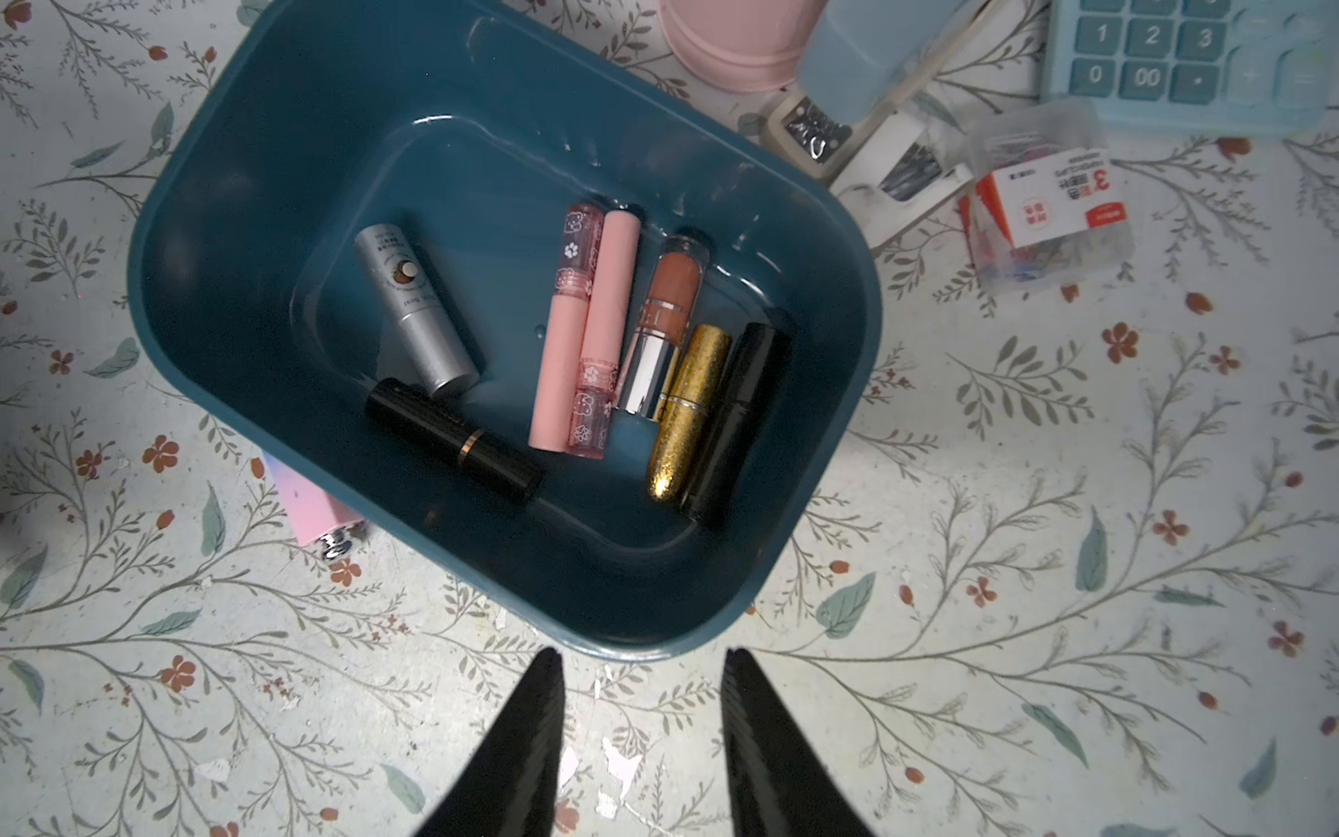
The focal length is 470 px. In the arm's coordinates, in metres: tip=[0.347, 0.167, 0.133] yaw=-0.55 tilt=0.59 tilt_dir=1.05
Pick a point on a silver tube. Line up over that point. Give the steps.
Silver tube: pixel (413, 312)
Spot straight below the gripper: (657, 572)
Error right in the image ~ -0.105 m
Error up in the image ~ 0.102 m
Image right, in the arm's axes = (cos(yaw), sin(yaw)) = (cos(-0.55), sin(-0.55)) = (0.853, -0.523)
Image up, in the arm's axes = (-sin(yaw), cos(yaw)) = (0.523, 0.853)
Move = error right * image right + error up * image up = -0.105 * (0.853, -0.523) + 0.102 * (0.523, 0.853) = (-0.036, 0.142) m
New position = tip + move = (0.347, 0.167) + (-0.036, 0.142) = (0.311, 0.309) m
Length of the move = sqrt((-0.036)**2 + 0.142**2) = 0.146 m
Already lined up (within 0.02 m)? 0.146 >= 0.02, so no
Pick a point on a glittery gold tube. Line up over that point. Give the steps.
Glittery gold tube: pixel (688, 413)
Spot straight below the gripper: (657, 572)
Error right in the image ~ 0.013 m
Error up in the image ~ 0.063 m
Image right, in the arm's axes = (cos(yaw), sin(yaw)) = (cos(-0.55), sin(-0.55)) = (0.853, -0.523)
Image up, in the arm's axes = (-sin(yaw), cos(yaw)) = (0.523, 0.853)
Move = error right * image right + error up * image up = 0.013 * (0.853, -0.523) + 0.063 * (0.523, 0.853) = (0.044, 0.047) m
New position = tip + move = (0.347, 0.167) + (0.044, 0.047) = (0.391, 0.214) m
Length of the move = sqrt(0.044**2 + 0.047**2) = 0.064 m
Already lined up (within 0.02 m)? 0.064 >= 0.02, so no
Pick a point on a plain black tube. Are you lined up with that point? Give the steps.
Plain black tube: pixel (736, 420)
Spot straight below the gripper: (657, 572)
Error right in the image ~ 0.033 m
Error up in the image ~ 0.060 m
Image right, in the arm's axes = (cos(yaw), sin(yaw)) = (cos(-0.55), sin(-0.55)) = (0.853, -0.523)
Image up, in the arm's axes = (-sin(yaw), cos(yaw)) = (0.523, 0.853)
Move = error right * image right + error up * image up = 0.033 * (0.853, -0.523) + 0.060 * (0.523, 0.853) = (0.060, 0.034) m
New position = tip + move = (0.347, 0.167) + (0.060, 0.034) = (0.407, 0.201) m
Length of the move = sqrt(0.060**2 + 0.034**2) = 0.069 m
Lined up (within 0.02 m)? 0.069 >= 0.02, so no
